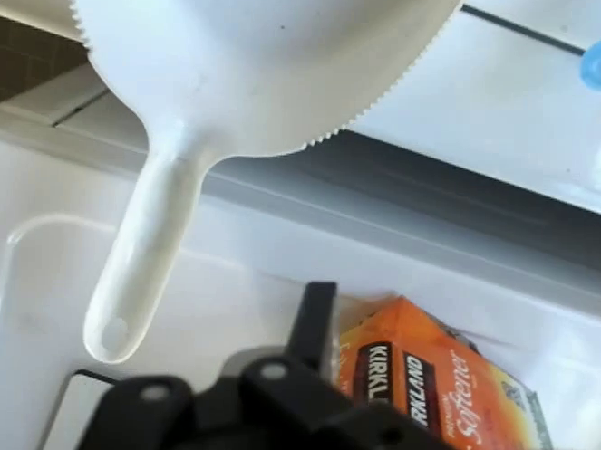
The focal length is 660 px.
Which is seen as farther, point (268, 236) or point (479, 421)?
point (268, 236)

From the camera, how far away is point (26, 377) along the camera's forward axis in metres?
0.46

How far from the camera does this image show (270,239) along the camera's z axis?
0.41 meters

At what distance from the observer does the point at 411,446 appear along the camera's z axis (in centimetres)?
8.8

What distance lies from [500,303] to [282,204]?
0.16 m

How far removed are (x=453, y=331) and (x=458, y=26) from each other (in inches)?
7.69

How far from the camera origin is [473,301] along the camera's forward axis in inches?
16.74

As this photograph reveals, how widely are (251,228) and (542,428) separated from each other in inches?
8.74

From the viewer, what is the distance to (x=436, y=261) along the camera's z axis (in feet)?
1.39

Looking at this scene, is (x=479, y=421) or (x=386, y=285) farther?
(x=386, y=285)

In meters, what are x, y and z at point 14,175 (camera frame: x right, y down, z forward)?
(-0.161, -0.028, 0.405)

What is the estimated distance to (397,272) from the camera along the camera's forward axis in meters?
0.42

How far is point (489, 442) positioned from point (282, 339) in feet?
0.50

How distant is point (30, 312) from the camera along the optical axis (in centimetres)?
44.2

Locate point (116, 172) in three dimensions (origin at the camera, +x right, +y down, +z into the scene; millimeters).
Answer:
(-105, -30, 404)

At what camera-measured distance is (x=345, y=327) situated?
43.6 cm

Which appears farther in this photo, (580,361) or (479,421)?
(580,361)

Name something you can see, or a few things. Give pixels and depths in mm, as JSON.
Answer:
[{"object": "orange fabric softener box", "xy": [461, 386], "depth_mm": 383}]
